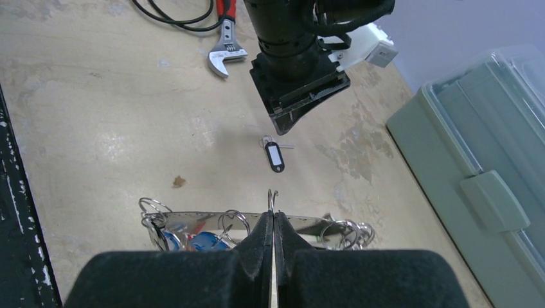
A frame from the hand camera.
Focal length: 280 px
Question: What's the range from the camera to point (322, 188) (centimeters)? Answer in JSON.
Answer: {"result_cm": 43.4}

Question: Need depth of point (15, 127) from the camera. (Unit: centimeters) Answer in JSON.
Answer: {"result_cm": 29.8}

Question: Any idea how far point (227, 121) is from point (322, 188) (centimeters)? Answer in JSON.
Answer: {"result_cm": 17.8}

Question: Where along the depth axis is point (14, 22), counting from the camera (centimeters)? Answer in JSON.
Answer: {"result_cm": 34.2}

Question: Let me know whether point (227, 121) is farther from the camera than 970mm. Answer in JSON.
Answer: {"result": false}

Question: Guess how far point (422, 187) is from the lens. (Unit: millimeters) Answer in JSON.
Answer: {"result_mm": 521}

